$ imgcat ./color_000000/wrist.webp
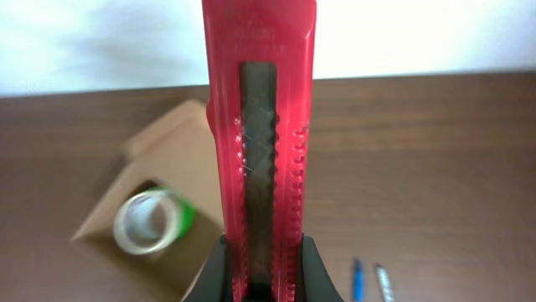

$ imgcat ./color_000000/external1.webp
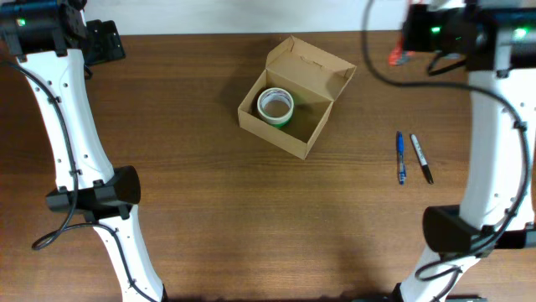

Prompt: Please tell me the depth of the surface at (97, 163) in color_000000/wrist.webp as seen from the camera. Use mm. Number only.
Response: 537

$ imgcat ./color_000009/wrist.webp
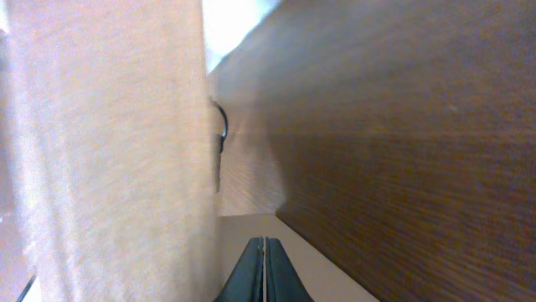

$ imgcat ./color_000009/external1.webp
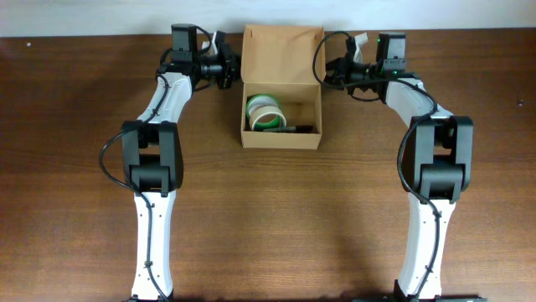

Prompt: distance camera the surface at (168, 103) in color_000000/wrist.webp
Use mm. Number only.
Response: 562

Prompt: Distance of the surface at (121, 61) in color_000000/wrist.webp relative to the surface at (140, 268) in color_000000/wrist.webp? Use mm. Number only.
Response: 369

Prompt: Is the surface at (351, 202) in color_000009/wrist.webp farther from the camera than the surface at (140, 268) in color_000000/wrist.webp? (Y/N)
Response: N

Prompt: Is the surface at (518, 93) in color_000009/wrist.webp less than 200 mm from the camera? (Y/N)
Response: Y

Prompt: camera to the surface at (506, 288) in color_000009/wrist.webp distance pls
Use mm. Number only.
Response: 101

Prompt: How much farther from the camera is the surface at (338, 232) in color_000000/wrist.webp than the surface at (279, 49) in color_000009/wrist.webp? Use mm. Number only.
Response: 154

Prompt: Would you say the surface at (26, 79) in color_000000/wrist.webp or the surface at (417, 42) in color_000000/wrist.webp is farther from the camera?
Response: surface at (26, 79) in color_000000/wrist.webp

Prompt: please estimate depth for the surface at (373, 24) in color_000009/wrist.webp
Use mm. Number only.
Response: 167

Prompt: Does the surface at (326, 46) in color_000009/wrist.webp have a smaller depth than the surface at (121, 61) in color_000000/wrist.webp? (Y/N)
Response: Y

